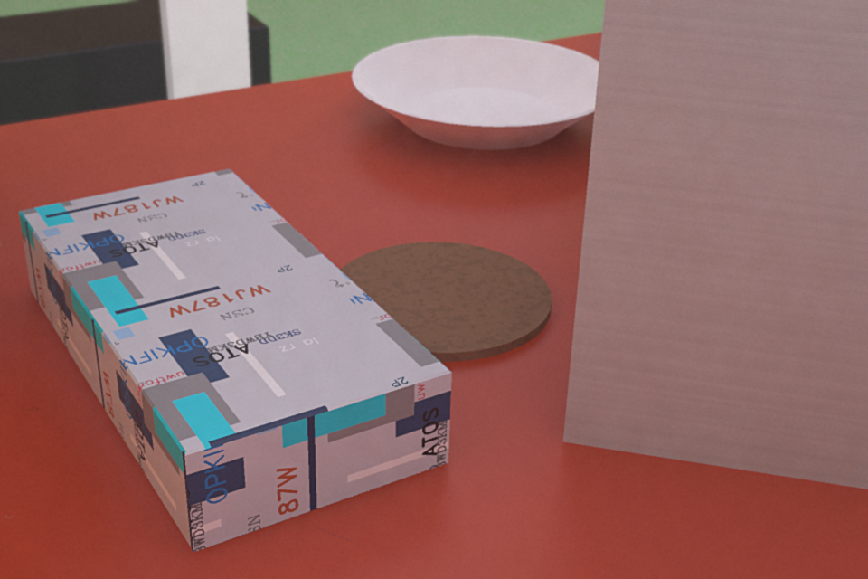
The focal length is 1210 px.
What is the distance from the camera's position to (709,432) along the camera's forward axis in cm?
40.1

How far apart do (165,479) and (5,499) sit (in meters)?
0.055

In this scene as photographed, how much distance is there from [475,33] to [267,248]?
10.477 feet

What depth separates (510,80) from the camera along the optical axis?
0.712 metres

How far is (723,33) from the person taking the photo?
0.338 metres

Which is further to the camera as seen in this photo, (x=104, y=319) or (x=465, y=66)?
(x=465, y=66)

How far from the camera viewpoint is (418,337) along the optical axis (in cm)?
46.5

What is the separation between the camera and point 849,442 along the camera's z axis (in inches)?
15.38

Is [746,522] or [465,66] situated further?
[465,66]

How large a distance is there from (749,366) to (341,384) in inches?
5.10

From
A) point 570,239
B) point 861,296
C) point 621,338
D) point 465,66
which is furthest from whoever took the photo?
point 465,66

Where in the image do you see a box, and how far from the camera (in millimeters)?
(233,354), 390 millimeters

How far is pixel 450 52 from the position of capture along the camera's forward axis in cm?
72.0

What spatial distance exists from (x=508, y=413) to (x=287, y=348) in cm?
8.6

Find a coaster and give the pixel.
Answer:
(456, 297)

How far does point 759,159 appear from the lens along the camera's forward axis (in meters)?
0.353

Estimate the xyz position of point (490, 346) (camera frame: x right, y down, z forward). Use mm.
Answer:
(22, 22, 461)

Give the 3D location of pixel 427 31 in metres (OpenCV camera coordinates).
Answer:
(-0.020, -0.759, 3.560)

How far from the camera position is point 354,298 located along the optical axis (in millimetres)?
423
